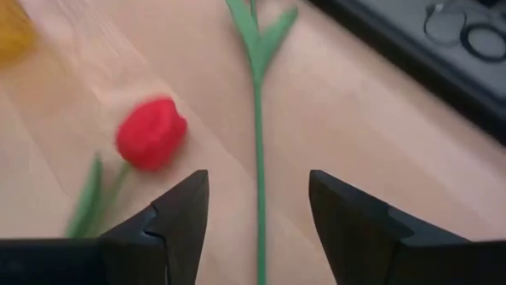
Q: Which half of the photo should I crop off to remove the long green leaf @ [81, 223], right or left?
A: Left
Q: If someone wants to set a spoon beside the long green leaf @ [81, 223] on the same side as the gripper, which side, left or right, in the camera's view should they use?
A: Right
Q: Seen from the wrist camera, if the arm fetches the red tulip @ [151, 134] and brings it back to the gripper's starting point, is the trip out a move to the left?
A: Yes
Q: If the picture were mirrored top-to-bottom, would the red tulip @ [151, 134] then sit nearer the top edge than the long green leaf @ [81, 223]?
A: No
